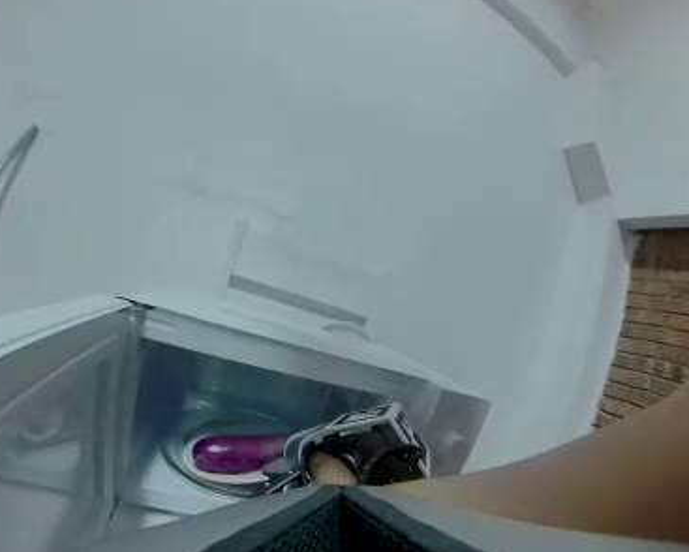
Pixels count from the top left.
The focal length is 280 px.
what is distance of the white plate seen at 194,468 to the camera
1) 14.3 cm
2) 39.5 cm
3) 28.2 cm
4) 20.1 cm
3
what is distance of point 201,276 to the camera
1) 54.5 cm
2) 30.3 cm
1
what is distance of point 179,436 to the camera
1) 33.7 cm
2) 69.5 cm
1
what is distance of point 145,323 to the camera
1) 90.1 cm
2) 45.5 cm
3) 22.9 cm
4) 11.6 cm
3
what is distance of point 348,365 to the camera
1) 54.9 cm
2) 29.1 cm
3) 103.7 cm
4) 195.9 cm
2
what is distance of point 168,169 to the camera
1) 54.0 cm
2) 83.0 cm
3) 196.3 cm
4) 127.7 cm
1
